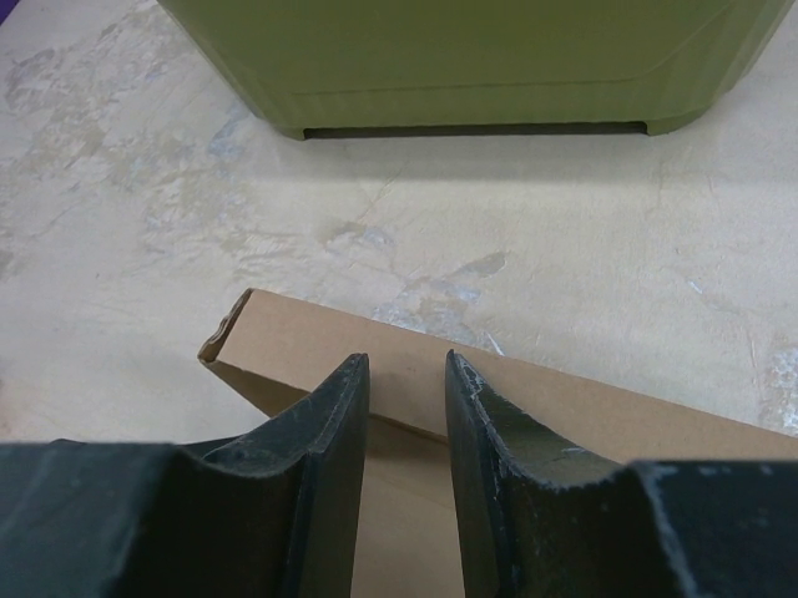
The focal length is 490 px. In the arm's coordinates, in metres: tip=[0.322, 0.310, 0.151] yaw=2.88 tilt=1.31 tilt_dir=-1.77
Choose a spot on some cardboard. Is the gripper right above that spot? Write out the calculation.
Cardboard: pixel (278, 345)
Spot straight below the gripper: (408, 370)
Gap right in the picture: about -0.043 m
Gap up in the picture: about 0.010 m
Picture right, in the arm's axes = (cos(yaw), sin(yaw)) = (cos(2.88), sin(2.88)) = (-0.966, 0.259)
Picture up, in the arm's axes = (-sin(yaw), cos(yaw)) = (-0.259, -0.966)
Move = gap right * picture right + gap up * picture up = -0.043 * (-0.966, 0.259) + 0.010 * (-0.259, -0.966) = (0.039, -0.021) m
New position = tip + move = (0.322, 0.310) + (0.039, -0.021) = (0.361, 0.289) m
Length of the move = sqrt(0.039^2 + (-0.021)^2) = 0.044 m
Lined up (within 0.02 m)? 0.044 >= 0.02, so no
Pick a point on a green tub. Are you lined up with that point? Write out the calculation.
Green tub: pixel (312, 62)
Spot straight below the gripper: (408, 370)
Gap right in the picture: about -0.063 m
Gap up in the picture: about 0.192 m
Picture right, in the arm's axes = (cos(yaw), sin(yaw)) = (cos(2.88), sin(2.88)) = (-0.966, 0.259)
Picture up, in the arm's axes = (-sin(yaw), cos(yaw)) = (-0.259, -0.966)
Move = gap right * picture right + gap up * picture up = -0.063 * (-0.966, 0.259) + 0.192 * (-0.259, -0.966) = (0.011, -0.202) m
New position = tip + move = (0.322, 0.310) + (0.011, -0.202) = (0.333, 0.108) m
Length of the move = sqrt(0.011^2 + (-0.202)^2) = 0.202 m
Lined up (within 0.02 m)? 0.202 >= 0.02, so no
